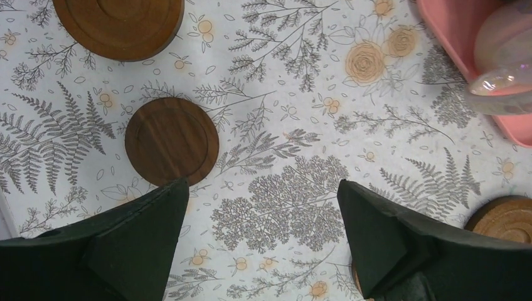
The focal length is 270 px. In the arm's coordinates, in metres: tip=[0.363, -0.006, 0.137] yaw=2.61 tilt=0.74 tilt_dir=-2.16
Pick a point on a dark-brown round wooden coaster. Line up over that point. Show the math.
Dark-brown round wooden coaster: at (172, 143)
Spot straight below the gripper: (258, 155)
Offset right in the picture ≈ -0.083 m
Offset up in the picture ≈ 0.013 m
Picture right, in the arm's axes = (cos(yaw), sin(yaw)) = (cos(2.61), sin(2.61)) = (-0.862, 0.507)
Picture up, in the arm's axes = (-sin(yaw), cos(yaw)) = (-0.507, -0.862)
Move = offset right × picture right + offset up × picture up = -0.083 × (-0.862, 0.507) + 0.013 × (-0.507, -0.862) = (0.065, -0.053) m
Goal = tip + move = (0.363, -0.006) + (0.065, -0.053) = (0.428, -0.059) m
Distance to move = √(0.065² + (-0.053)²) = 0.084 m
Already lined up (within 0.02 m)? 0.084 ≥ 0.02, so no
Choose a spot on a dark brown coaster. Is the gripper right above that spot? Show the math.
Dark brown coaster: at (501, 221)
Spot straight below the gripper: (258, 155)
Offset right in the picture ≈ 0.265 m
Offset up in the picture ≈ -0.072 m
Picture right, in the arm's axes = (cos(yaw), sin(yaw)) = (cos(2.61), sin(2.61)) = (-0.862, 0.507)
Picture up, in the arm's axes = (-sin(yaw), cos(yaw)) = (-0.507, -0.862)
Move = offset right × picture right + offset up × picture up = 0.265 × (-0.862, 0.507) + (-0.072) × (-0.507, -0.862) = (-0.192, 0.196) m
Goal = tip + move = (0.363, -0.006) + (-0.192, 0.196) = (0.171, 0.190) m
Distance to move = √((-0.192)² + 0.196²) = 0.274 m
Lined up (within 0.02 m)? 0.274 ≥ 0.02, so no
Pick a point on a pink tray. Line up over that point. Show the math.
Pink tray: at (455, 17)
Spot straight below the gripper: (258, 155)
Offset right in the picture ≈ 0.190 m
Offset up in the picture ≈ 0.136 m
Picture right, in the arm's axes = (cos(yaw), sin(yaw)) = (cos(2.61), sin(2.61)) = (-0.862, 0.507)
Picture up, in the arm's axes = (-sin(yaw), cos(yaw)) = (-0.507, -0.862)
Move = offset right × picture right + offset up × picture up = 0.190 × (-0.862, 0.507) + 0.136 × (-0.507, -0.862) = (-0.233, -0.021) m
Goal = tip + move = (0.363, -0.006) + (-0.233, -0.021) = (0.130, -0.027) m
Distance to move = √((-0.233)² + (-0.021)²) = 0.234 m
Already lined up (within 0.02 m)? 0.234 ≥ 0.02, so no
